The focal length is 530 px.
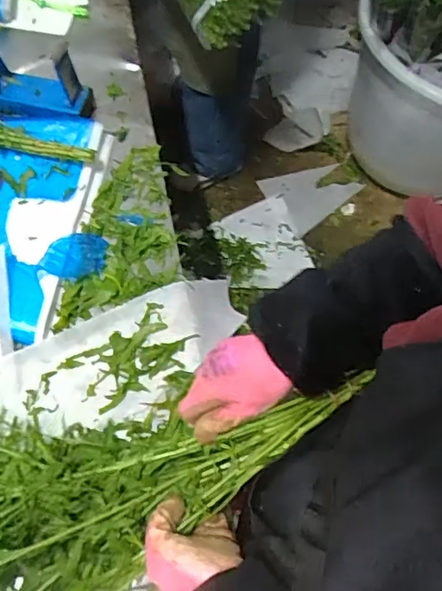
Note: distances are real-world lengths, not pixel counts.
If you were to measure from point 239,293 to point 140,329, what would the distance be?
92.3 cm

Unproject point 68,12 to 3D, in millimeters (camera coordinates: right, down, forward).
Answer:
(-271, -500, 873)

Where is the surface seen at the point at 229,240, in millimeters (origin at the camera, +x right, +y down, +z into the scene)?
(24, -170, 1614)

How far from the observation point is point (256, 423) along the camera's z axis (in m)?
0.502

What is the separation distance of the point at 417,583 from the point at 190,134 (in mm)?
1421

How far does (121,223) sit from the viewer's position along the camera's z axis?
71.9 centimetres

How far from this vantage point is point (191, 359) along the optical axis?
0.650 meters

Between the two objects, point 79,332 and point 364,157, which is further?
point 364,157

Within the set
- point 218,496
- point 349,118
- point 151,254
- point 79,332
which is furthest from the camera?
point 349,118

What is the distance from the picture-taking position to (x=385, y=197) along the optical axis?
5.811ft

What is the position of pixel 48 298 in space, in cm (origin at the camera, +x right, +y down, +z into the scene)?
(-21.2, 0.3, 64.3)

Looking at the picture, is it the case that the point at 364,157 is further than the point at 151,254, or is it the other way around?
the point at 364,157

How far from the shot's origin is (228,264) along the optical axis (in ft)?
5.154

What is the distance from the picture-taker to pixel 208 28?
3.123ft

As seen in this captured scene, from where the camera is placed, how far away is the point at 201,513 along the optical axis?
0.481m

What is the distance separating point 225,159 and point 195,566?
1.334m

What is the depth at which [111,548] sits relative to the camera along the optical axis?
467 mm

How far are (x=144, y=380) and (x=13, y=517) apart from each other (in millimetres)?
203

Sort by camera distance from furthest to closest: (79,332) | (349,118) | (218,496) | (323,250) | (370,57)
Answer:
(349,118), (323,250), (370,57), (79,332), (218,496)

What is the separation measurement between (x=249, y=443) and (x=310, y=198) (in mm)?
1317

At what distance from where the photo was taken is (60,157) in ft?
2.360

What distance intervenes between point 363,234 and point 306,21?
3.112ft

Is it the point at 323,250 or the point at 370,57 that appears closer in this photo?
the point at 370,57
